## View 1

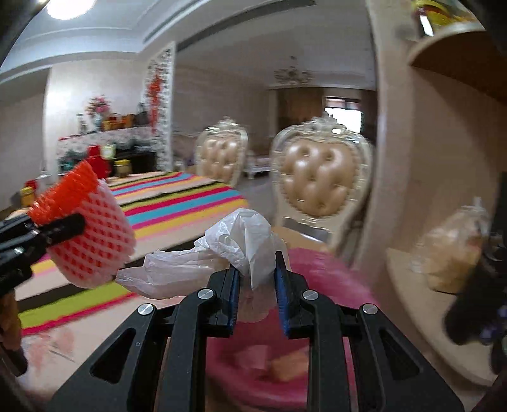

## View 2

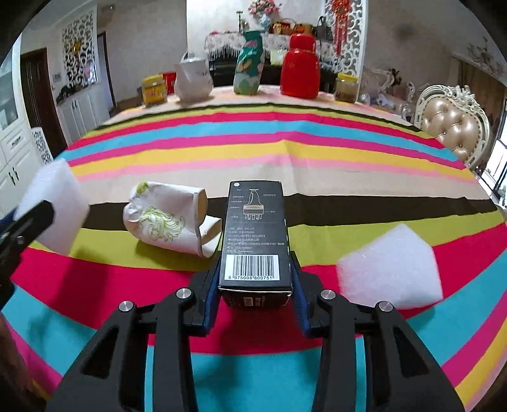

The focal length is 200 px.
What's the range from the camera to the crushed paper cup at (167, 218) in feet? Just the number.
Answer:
0.5
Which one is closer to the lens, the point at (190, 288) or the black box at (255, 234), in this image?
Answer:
point at (190, 288)
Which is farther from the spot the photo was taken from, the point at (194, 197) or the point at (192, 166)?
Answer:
point at (192, 166)
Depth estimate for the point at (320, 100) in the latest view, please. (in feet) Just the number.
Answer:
1.8
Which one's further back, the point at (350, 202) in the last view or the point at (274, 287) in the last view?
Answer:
point at (350, 202) in the last view
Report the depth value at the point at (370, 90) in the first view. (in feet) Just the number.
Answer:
11.7
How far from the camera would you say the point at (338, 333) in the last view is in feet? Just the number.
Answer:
0.2
